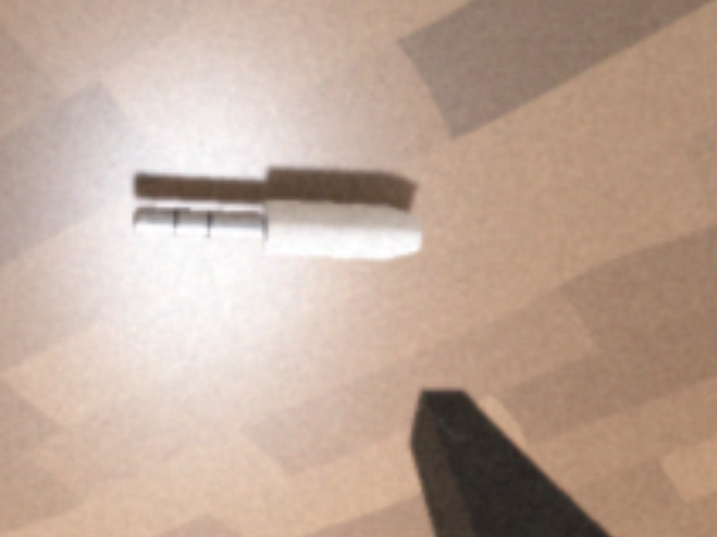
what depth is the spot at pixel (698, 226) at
The depth is 8.3 in.
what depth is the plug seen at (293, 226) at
The depth is 6.9 in.
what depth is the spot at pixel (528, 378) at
The depth is 9.4 in.
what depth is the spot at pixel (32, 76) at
The depth is 5.9 in.
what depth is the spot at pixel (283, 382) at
The depth is 8.9 in.
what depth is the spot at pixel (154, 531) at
The depth is 10.4 in.
